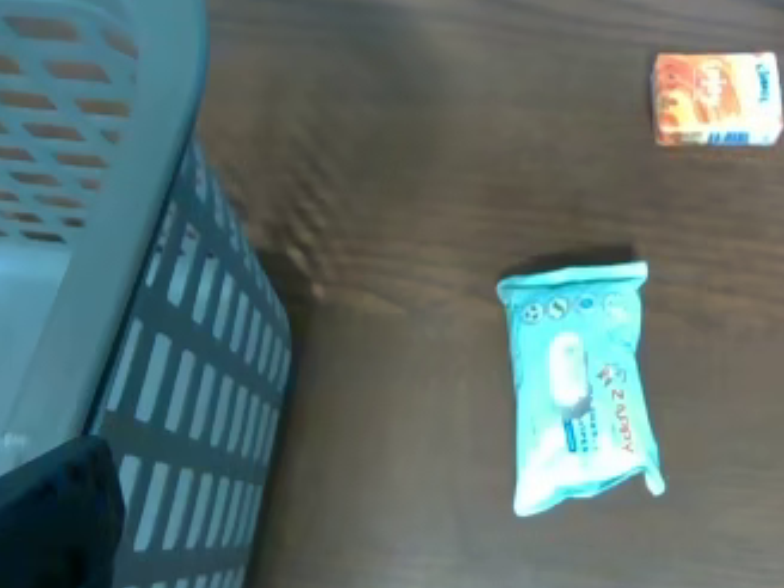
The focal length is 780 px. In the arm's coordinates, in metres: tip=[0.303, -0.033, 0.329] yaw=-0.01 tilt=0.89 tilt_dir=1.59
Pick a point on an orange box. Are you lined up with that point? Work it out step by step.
Orange box: pixel (713, 87)
Spot straight below the gripper: (501, 550)
Error right in the image: about 0.129 m
Error up in the image: about 0.261 m
Image right, in the arm's axes = (cos(yaw), sin(yaw)) = (cos(-0.01), sin(-0.01)) = (1.000, -0.010)
Image up, in the arm's axes = (-sin(yaw), cos(yaw)) = (0.010, 1.000)
Move = error right * image right + error up * image up = 0.129 * (1.000, -0.010) + 0.261 * (0.010, 1.000) = (0.132, 0.260) m
Target = tip + move = (0.303, -0.033) + (0.132, 0.260) = (0.435, 0.227) m
Length of the move = sqrt(0.132^2 + 0.260^2) = 0.292 m
Lined up (within 0.02 m)? 0.292 >= 0.02, so no
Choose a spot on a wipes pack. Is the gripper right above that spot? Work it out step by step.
Wipes pack: pixel (586, 445)
Spot straight below the gripper: (501, 550)
Error right in the image: about 0.043 m
Error up in the image: about 0.048 m
Image right, in the arm's axes = (cos(yaw), sin(yaw)) = (cos(-0.01), sin(-0.01)) = (1.000, -0.010)
Image up, in the arm's axes = (-sin(yaw), cos(yaw)) = (0.010, 1.000)
Move = error right * image right + error up * image up = 0.043 * (1.000, -0.010) + 0.048 * (0.010, 1.000) = (0.043, 0.048) m
Target = tip + move = (0.303, -0.033) + (0.043, 0.048) = (0.346, 0.015) m
Length of the move = sqrt(0.043^2 + 0.048^2) = 0.064 m
Lined up (within 0.02 m)? 0.064 >= 0.02, so no
